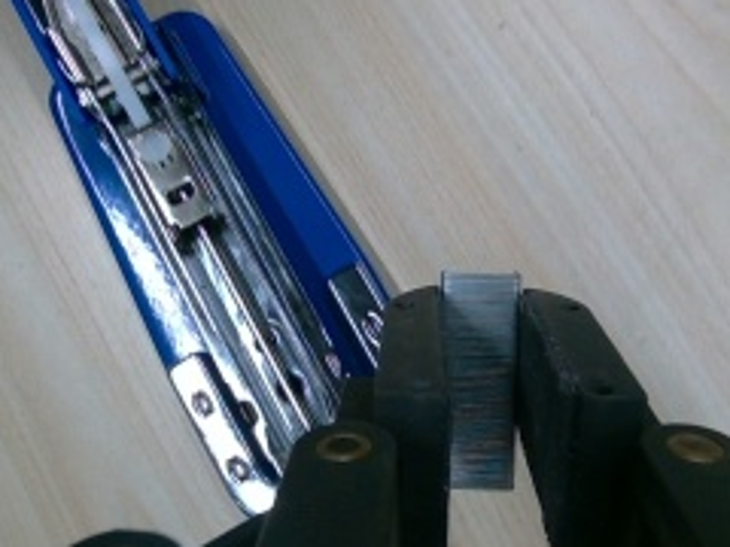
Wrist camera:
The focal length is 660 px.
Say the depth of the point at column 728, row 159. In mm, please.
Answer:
170
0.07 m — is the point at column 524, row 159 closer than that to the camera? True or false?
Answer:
False.
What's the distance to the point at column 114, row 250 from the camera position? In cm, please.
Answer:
17.4
